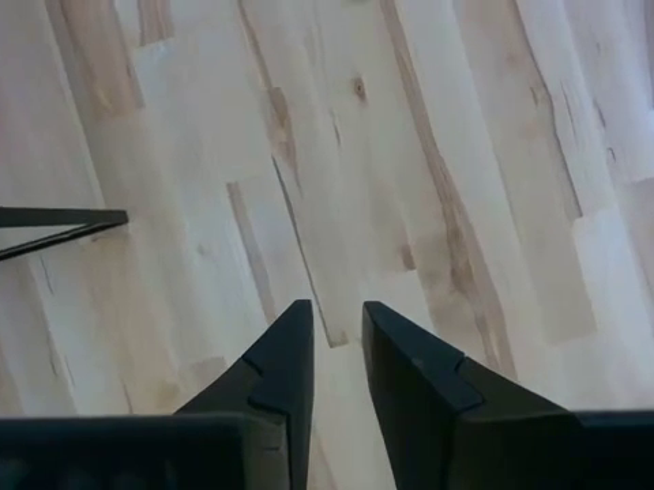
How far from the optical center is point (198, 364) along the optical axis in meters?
0.369

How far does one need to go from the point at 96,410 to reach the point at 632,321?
0.464 metres

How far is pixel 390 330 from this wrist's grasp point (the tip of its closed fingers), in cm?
2.1

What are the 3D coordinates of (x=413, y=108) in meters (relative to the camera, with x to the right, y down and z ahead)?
(0.071, -0.114, 0.371)

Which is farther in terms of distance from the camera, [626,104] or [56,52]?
[626,104]

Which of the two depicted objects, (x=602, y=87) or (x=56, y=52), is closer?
(x=56, y=52)

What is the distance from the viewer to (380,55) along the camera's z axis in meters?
0.368

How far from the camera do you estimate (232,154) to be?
0.365 m

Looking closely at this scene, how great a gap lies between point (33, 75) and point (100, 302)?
7.18 inches

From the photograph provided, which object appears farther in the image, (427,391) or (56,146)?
(56,146)

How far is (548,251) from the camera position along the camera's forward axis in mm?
381

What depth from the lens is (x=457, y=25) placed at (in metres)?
0.371

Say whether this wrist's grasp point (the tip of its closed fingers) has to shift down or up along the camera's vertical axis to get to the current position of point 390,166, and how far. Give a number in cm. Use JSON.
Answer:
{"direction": "up", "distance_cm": 8.4}

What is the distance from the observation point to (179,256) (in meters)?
0.366

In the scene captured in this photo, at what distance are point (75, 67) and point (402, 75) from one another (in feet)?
0.896

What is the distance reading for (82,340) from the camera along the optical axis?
1.192ft

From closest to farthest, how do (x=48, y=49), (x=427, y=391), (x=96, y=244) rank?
(x=427, y=391) → (x=48, y=49) → (x=96, y=244)

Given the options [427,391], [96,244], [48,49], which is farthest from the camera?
[96,244]

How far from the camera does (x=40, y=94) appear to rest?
1.018ft

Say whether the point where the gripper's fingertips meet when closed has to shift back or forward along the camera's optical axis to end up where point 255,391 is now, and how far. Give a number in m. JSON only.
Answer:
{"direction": "back", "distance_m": 0.047}

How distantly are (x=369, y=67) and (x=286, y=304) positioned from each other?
20.9cm

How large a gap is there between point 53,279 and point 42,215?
151 mm

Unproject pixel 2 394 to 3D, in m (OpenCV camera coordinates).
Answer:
(-0.278, 0.128, 0.361)

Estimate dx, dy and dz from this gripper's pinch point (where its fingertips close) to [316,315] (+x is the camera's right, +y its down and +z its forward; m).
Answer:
(-0.014, 0.041, 0.263)

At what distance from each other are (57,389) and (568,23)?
1.738 feet

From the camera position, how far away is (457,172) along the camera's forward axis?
37.5 centimetres

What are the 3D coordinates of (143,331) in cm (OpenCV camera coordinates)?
(-15.5, 7.3, 36.6)
